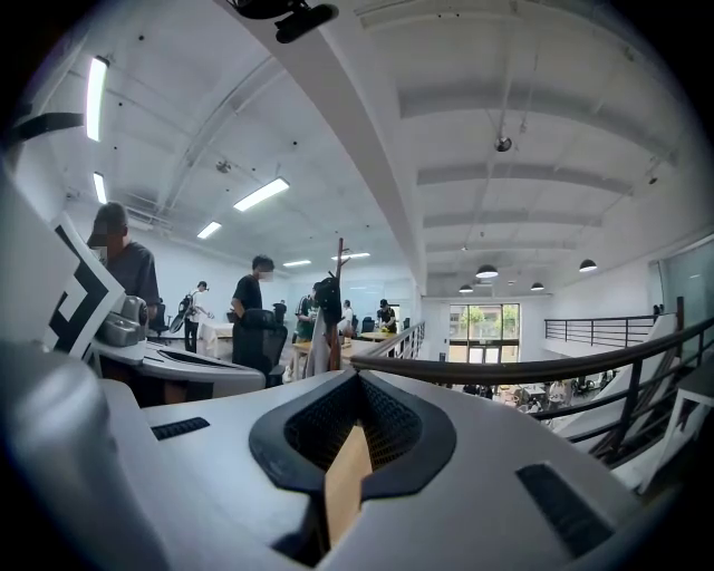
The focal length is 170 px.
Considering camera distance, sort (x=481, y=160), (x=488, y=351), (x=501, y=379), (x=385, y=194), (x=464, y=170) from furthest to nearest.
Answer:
(x=488, y=351)
(x=464, y=170)
(x=481, y=160)
(x=385, y=194)
(x=501, y=379)

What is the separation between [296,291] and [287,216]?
100.60 inches

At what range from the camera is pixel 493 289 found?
191.94 inches

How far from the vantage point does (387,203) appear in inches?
52.04

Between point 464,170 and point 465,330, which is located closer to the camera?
point 464,170

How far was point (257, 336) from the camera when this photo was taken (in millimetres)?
1270

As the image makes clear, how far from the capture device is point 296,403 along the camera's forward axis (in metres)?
0.07

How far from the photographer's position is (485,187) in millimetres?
2430

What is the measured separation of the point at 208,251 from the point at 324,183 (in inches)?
144.66

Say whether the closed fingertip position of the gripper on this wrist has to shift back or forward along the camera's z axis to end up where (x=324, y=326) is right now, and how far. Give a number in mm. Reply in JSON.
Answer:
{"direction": "forward", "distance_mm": 909}

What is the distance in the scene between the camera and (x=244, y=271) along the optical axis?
4.57 meters

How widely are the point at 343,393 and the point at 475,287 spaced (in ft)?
21.92

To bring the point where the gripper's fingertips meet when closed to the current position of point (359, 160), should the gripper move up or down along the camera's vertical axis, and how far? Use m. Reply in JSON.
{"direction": "up", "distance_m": 0.836}

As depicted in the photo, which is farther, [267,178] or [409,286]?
[409,286]

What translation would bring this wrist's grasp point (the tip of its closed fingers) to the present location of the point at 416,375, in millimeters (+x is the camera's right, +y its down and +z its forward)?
(233, 298, 494)

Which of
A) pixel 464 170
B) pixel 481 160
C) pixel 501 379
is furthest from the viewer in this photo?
pixel 464 170

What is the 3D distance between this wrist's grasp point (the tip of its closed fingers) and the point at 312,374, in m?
1.04

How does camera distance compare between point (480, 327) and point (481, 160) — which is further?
point (480, 327)

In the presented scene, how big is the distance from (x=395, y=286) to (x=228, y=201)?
5.05 m

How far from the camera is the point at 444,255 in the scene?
16.622 ft

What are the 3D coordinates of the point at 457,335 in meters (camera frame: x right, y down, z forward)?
(3.535, 1.737, 5.408)

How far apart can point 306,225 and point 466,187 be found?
12.807 feet

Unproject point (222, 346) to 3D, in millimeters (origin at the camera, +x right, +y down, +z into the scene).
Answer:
(-3169, 1375, 3119)

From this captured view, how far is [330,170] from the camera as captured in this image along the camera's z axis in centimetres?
252.8

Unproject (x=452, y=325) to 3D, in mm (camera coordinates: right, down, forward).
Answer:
(3357, 1385, 5545)

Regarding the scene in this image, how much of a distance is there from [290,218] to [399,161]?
9.547 feet

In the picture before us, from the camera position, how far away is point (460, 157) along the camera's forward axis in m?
2.08
